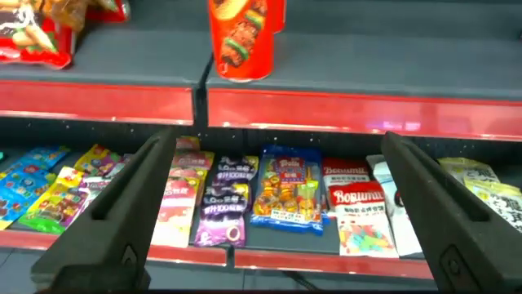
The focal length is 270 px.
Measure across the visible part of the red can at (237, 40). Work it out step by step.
Real size ≈ 6.1 cm
Edges: (212, 40), (273, 40)
Size in pixels = 273 - 212 = 61 px
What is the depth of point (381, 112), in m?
0.275
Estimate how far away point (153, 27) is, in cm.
38.9
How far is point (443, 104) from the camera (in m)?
0.269
